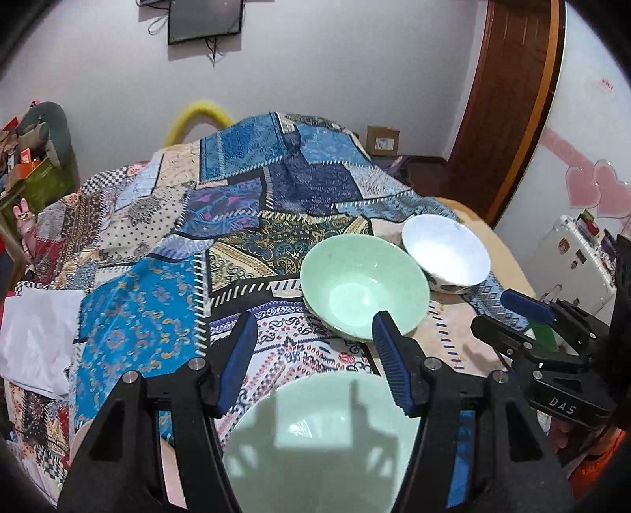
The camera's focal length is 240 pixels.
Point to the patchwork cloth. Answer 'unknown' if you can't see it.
(157, 316)
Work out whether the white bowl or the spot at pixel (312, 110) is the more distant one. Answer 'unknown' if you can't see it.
the spot at pixel (312, 110)
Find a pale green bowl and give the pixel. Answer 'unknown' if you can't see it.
(364, 289)
